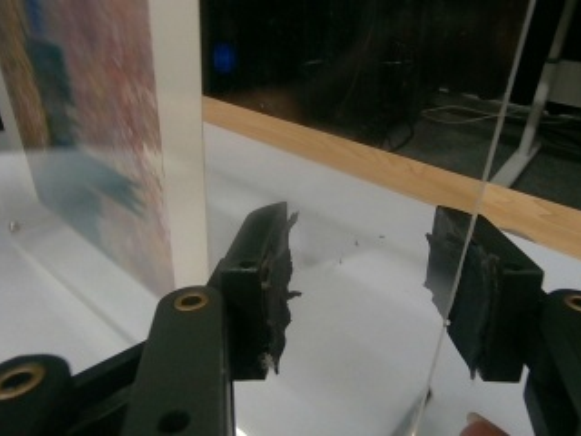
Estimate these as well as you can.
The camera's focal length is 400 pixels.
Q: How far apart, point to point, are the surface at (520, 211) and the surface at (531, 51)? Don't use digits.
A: one hundred seventy centimetres
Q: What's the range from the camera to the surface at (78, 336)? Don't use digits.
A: twenty-five centimetres
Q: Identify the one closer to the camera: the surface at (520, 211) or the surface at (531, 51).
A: the surface at (520, 211)
